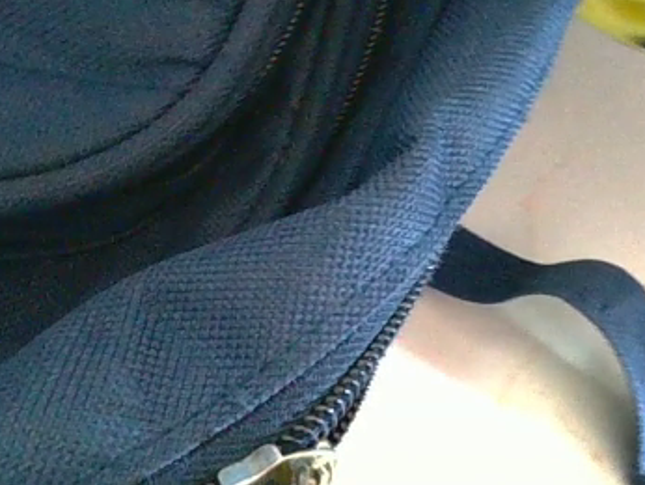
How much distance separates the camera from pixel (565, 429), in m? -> 0.208 m
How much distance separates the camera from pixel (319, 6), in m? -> 0.155 m
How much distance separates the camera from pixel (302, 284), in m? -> 0.095 m
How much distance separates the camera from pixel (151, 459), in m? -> 0.091 m
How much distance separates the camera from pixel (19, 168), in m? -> 0.139 m
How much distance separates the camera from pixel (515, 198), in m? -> 0.221 m
